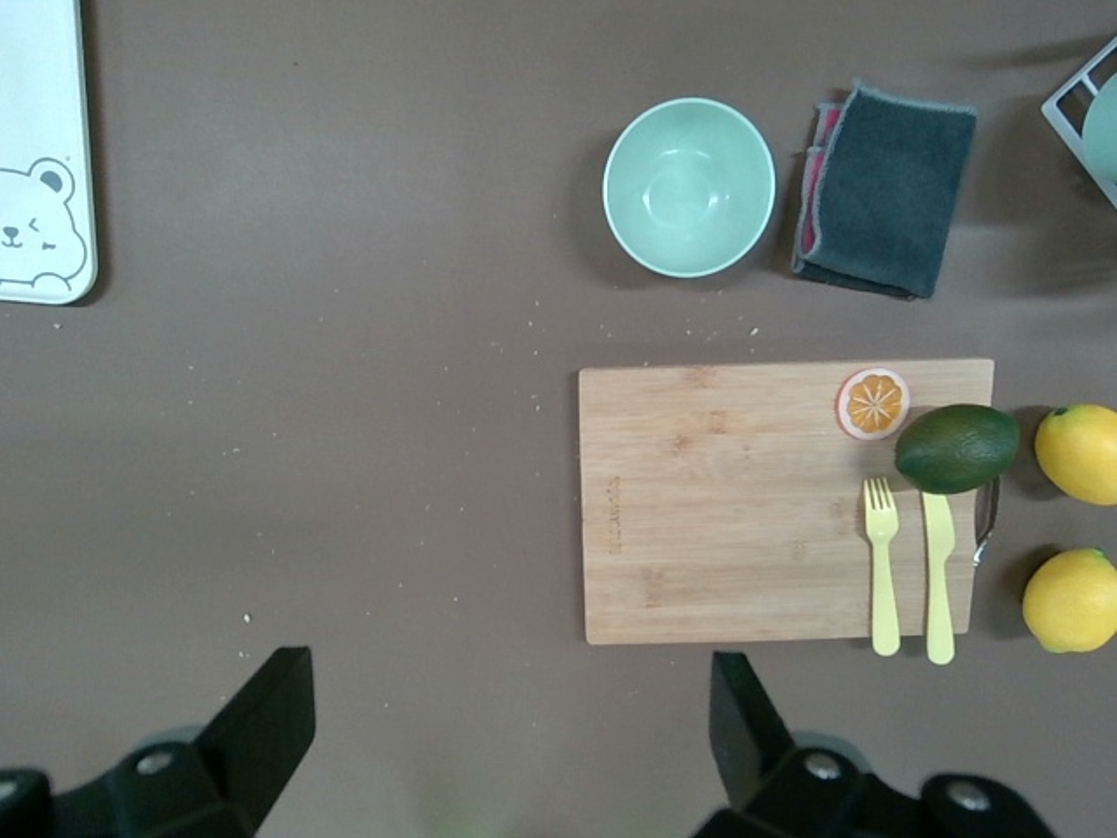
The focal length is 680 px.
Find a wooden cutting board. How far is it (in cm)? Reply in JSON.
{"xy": [723, 514], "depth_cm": 55.5}
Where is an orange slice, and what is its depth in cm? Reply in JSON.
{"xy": [875, 400], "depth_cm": 53.0}
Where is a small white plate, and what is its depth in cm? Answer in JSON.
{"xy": [47, 243], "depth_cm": 53.2}
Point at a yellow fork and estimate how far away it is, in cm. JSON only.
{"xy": [882, 522], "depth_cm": 54.2}
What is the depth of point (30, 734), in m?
0.62
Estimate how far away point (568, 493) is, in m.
0.57
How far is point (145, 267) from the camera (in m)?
0.54
